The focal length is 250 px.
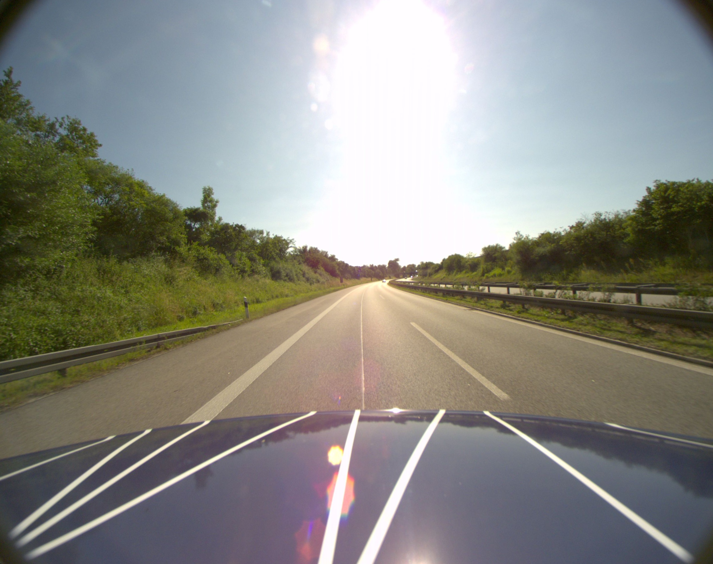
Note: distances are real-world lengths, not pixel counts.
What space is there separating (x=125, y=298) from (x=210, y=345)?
7.46m

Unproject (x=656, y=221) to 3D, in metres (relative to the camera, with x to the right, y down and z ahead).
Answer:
(25.53, -5.45, 21.43)

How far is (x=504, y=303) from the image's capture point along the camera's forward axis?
10.6 metres

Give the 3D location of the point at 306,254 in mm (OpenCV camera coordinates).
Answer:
(-13781, -8101, 66357)

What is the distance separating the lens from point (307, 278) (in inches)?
1751

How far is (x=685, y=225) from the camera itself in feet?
63.5

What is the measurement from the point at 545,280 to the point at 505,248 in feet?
71.2

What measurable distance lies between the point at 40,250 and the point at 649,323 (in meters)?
17.5

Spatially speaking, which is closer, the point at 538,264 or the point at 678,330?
the point at 678,330

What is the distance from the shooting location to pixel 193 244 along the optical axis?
22812 mm

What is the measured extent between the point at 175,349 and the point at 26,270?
5.76 metres

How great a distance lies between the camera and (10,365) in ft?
19.4

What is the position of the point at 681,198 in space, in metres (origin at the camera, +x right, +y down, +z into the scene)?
(25.33, -6.74, 19.59)

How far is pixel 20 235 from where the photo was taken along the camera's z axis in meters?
7.13

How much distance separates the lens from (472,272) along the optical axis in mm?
60178

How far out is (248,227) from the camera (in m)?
31.6

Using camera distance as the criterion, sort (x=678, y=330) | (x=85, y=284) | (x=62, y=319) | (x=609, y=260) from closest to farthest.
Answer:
(x=678, y=330), (x=62, y=319), (x=85, y=284), (x=609, y=260)

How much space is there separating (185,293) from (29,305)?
21.0ft

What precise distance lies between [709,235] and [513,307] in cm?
2325

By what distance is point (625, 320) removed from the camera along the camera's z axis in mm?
5733

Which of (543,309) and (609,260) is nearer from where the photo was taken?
(543,309)

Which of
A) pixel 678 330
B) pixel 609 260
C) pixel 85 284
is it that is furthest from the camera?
pixel 609 260

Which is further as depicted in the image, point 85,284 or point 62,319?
point 85,284
